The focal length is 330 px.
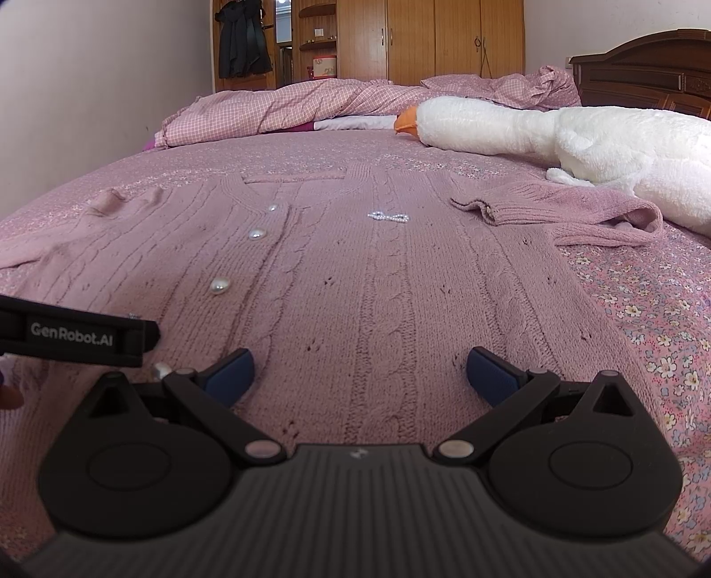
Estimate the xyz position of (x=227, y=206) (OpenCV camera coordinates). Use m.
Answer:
(-0.144, -0.074, 0.331)

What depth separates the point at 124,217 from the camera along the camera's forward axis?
32.5 cm

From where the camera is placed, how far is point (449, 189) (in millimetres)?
347

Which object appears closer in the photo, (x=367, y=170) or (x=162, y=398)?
(x=162, y=398)

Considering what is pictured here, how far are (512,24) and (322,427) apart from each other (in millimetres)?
3320

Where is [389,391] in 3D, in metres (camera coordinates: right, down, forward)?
(0.011, 0.046, 0.127)

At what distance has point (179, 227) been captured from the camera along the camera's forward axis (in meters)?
0.281

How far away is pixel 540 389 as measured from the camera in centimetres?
7.4

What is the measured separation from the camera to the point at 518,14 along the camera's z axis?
2016mm

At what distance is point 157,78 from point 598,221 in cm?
311.8

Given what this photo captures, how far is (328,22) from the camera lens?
101.31 inches

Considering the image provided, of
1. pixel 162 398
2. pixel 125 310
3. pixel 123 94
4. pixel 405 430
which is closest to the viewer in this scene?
pixel 162 398

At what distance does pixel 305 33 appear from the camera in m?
2.682

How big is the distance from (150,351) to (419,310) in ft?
0.467

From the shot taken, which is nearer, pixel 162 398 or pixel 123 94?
pixel 162 398

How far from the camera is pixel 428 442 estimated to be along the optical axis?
0.347 ft

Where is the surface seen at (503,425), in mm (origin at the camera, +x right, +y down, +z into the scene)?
(31, 32, 61)

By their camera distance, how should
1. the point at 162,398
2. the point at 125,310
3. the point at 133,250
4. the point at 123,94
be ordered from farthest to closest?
1. the point at 123,94
2. the point at 133,250
3. the point at 125,310
4. the point at 162,398

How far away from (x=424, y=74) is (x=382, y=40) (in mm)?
469

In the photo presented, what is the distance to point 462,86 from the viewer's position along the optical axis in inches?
48.48

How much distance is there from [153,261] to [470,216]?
0.269m

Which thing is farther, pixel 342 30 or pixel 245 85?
pixel 245 85

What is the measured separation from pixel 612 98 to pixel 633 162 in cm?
144.6
